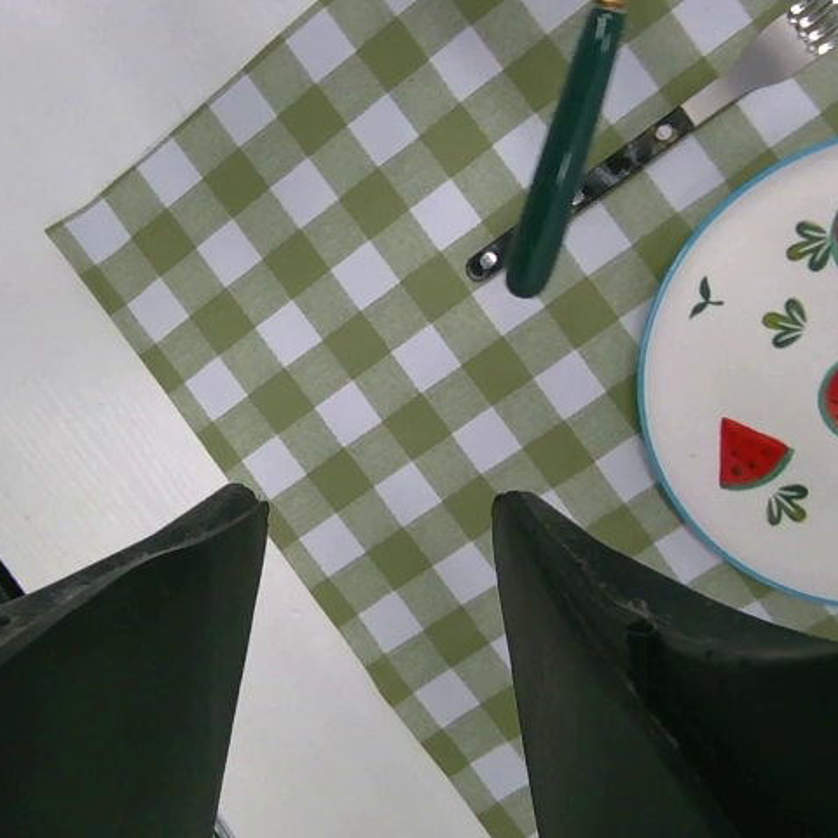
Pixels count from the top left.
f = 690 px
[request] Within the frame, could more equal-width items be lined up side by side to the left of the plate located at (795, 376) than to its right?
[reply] yes
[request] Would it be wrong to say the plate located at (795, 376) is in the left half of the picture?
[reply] yes
